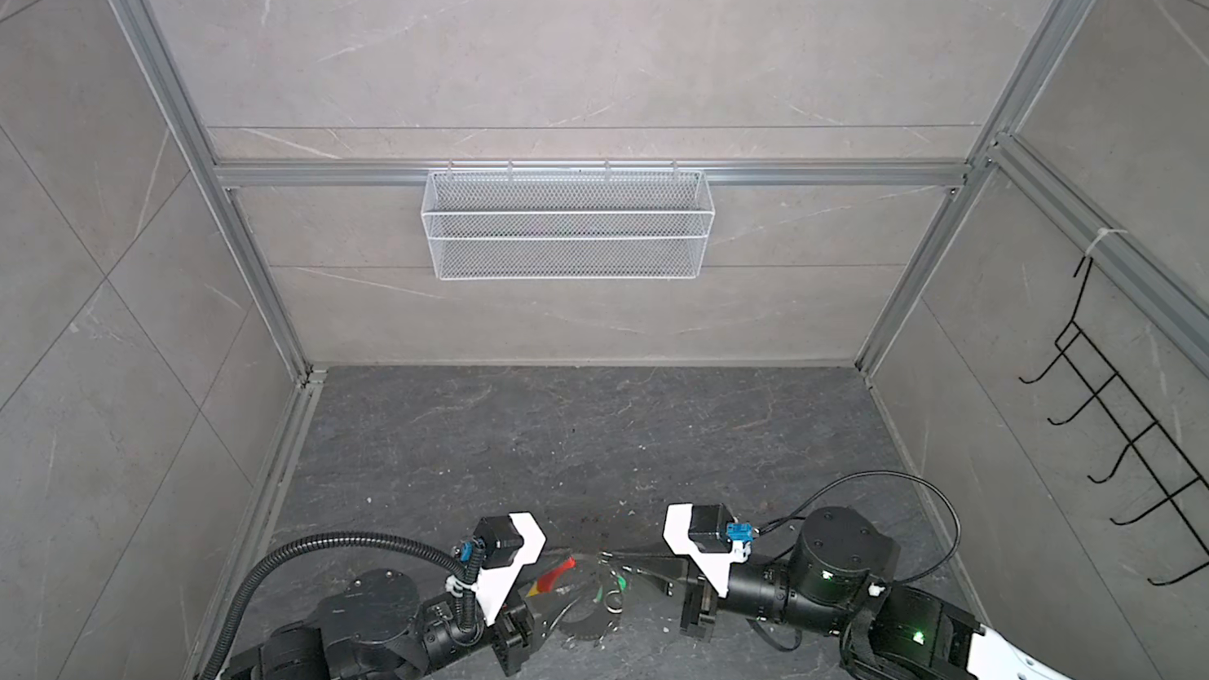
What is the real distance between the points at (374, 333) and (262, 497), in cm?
37.8
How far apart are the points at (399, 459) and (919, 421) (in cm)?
96.8
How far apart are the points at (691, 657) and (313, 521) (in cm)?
64.7
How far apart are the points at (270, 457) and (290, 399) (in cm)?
15.0
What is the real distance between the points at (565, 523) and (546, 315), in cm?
41.8
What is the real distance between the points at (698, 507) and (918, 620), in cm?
19.8
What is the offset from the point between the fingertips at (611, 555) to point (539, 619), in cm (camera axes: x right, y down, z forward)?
-6.6, 3.4, -7.6
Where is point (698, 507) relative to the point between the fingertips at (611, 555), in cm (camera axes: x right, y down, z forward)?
6.0, -6.0, -9.6
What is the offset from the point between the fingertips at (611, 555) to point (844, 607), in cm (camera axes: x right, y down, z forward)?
18.4, 2.5, -7.6
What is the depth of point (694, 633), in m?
0.527
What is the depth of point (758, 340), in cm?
122.9
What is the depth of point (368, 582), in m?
0.428
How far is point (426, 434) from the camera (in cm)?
112.0
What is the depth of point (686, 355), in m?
1.261
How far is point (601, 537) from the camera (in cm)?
98.3
